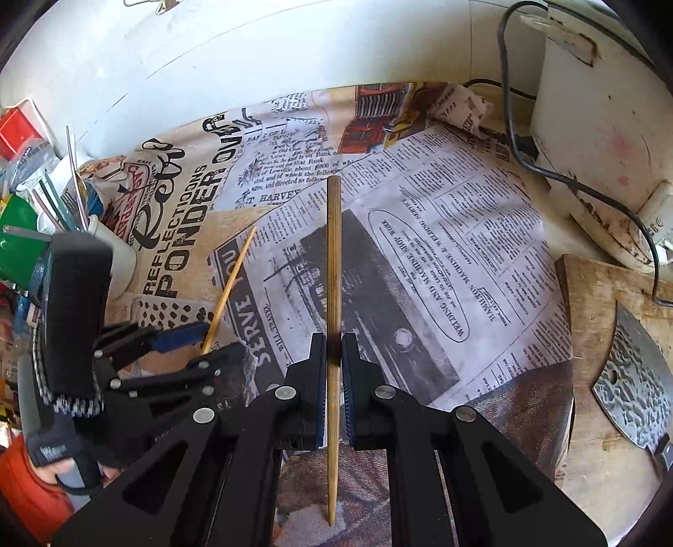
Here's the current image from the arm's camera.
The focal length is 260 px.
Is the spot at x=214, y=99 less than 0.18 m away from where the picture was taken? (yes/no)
no
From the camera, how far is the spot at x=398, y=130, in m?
0.267 m
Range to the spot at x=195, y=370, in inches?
5.5 in
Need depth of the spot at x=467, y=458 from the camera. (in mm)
46 mm
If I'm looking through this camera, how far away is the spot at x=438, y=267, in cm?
18.7 cm
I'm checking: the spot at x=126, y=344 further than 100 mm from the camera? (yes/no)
yes
